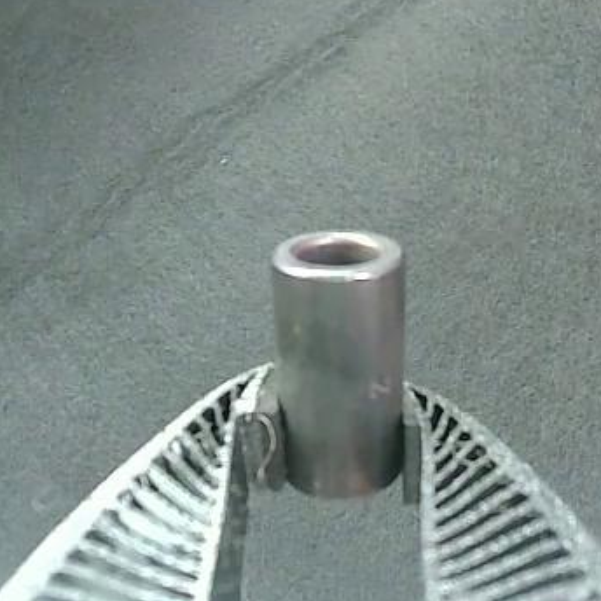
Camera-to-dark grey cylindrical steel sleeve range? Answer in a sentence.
The dark grey cylindrical steel sleeve sits 11.1 centimetres from the camera.
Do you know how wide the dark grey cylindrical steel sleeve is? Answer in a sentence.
The physical width of the dark grey cylindrical steel sleeve comes out to 1.9 centimetres.
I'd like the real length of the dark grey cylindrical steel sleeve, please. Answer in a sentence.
The maximum extent of the dark grey cylindrical steel sleeve is roughly 4.1 centimetres.
